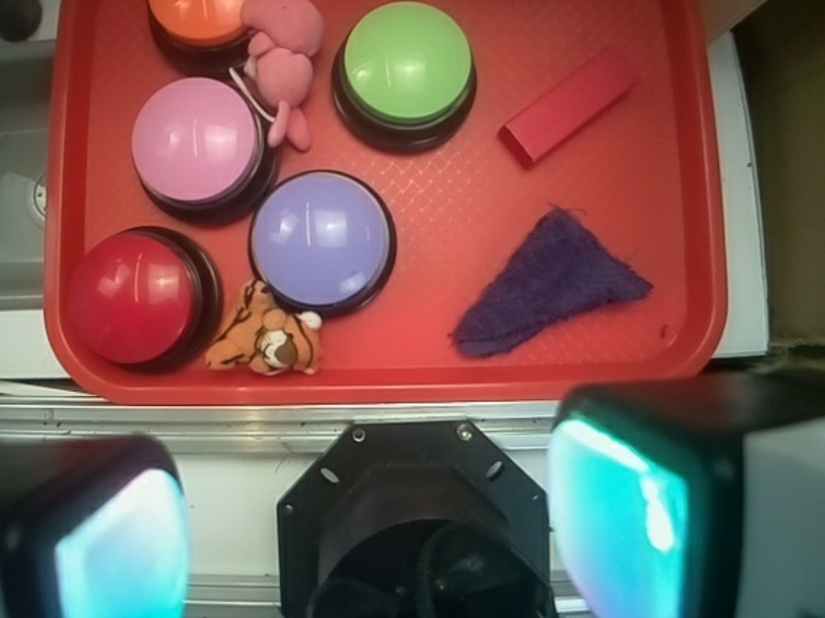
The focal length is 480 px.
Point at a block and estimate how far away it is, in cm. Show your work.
Position in the image: (566, 108)
Edge pixels: (554, 87), (583, 125)
Size in pixels = sqrt((583 - 554)^2 + (125 - 87)^2) = 48 px
Real size: about 2.9 cm
Distance from the camera = focal length * real size / size in pixels = 480 * 2.9 / 48 = 29.0 cm
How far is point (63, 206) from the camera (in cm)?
29.1
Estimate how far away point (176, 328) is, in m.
0.268
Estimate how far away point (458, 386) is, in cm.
28.0
